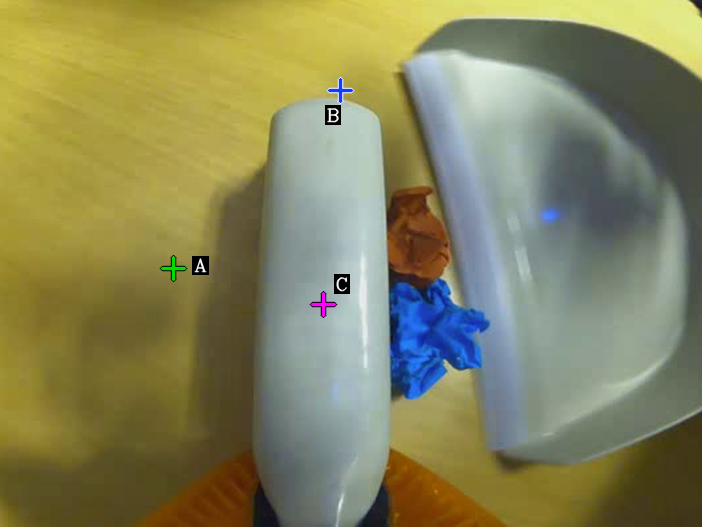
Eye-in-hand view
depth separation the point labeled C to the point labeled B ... 67 mm
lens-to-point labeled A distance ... 152 mm
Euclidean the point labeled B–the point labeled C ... 122 mm
